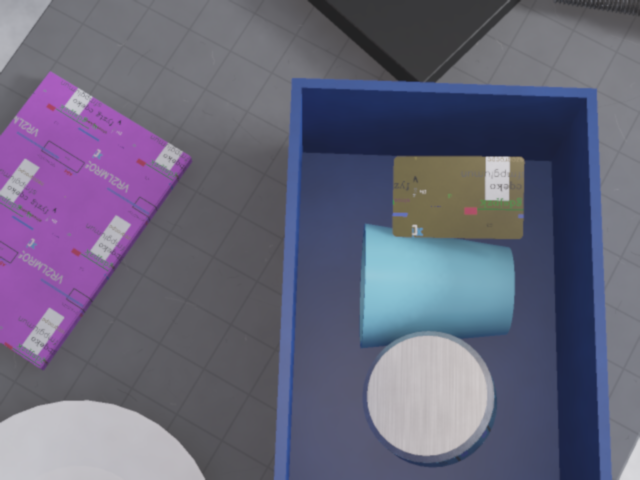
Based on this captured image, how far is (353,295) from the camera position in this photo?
850 millimetres

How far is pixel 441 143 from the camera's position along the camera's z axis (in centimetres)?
85.5

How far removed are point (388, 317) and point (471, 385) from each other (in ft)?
0.230

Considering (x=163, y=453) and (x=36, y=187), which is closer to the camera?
(x=163, y=453)

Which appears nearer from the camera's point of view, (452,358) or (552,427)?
(452,358)

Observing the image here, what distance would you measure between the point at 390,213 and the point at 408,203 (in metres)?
0.084

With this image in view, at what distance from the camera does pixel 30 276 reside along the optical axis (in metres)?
0.844

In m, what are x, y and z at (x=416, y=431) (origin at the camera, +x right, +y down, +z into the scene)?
(0.061, 0.122, 0.748)

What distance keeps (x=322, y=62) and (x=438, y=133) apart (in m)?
0.124

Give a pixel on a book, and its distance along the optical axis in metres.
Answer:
(71, 209), 0.859 metres

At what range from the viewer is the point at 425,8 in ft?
2.926

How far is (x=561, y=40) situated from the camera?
3.001 ft

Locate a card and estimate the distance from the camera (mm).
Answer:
(458, 197), 780 mm

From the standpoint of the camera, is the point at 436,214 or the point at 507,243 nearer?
the point at 436,214

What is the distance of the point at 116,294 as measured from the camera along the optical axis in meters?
0.852

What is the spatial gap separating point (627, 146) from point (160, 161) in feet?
1.151

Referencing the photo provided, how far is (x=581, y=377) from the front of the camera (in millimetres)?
757

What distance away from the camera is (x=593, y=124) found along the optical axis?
2.509ft

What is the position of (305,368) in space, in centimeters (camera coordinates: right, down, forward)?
(-1.0, 9.1, 83.4)
